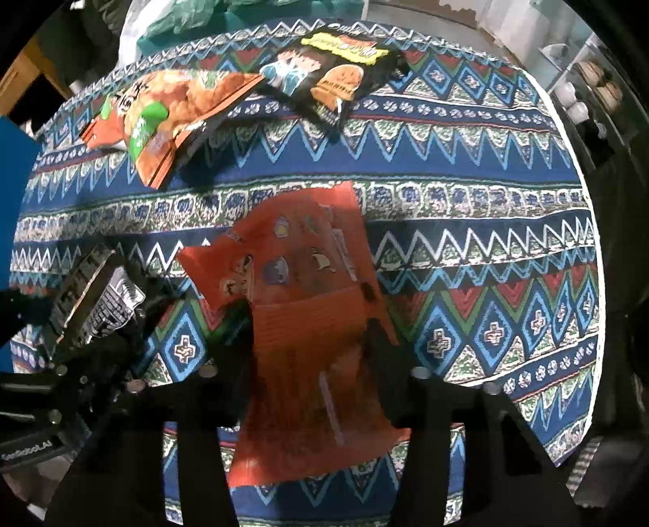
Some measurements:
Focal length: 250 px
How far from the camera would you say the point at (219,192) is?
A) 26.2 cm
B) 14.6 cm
B
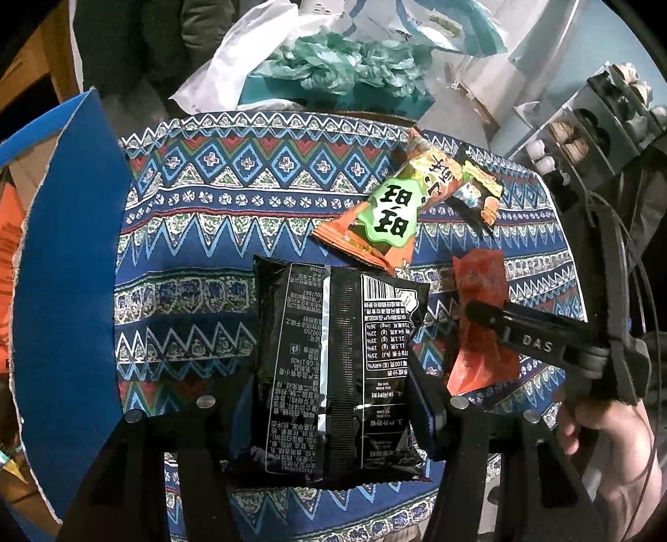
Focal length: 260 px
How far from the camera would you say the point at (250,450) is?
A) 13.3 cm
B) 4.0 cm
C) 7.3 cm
C
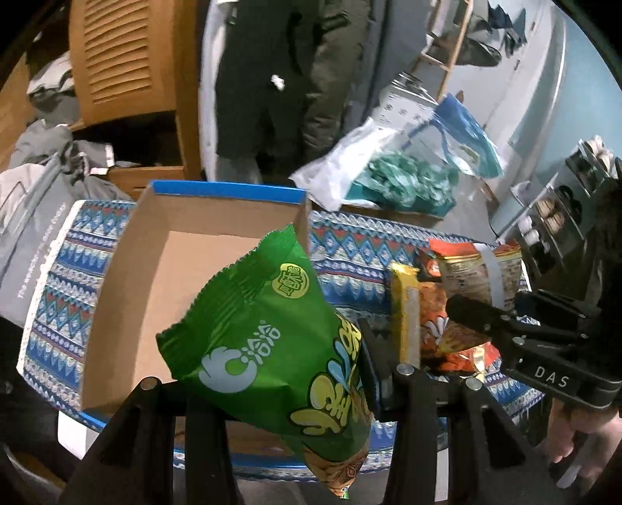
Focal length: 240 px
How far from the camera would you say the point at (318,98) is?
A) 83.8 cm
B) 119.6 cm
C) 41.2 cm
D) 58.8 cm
C
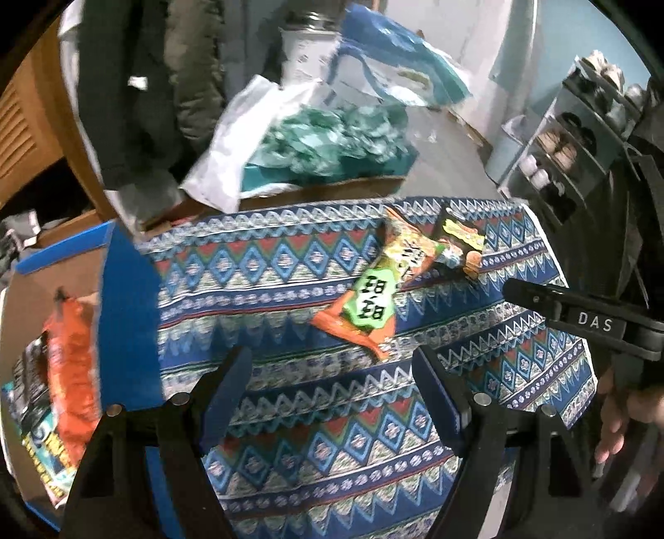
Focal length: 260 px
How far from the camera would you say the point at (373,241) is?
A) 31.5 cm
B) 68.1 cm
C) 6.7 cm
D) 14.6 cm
A
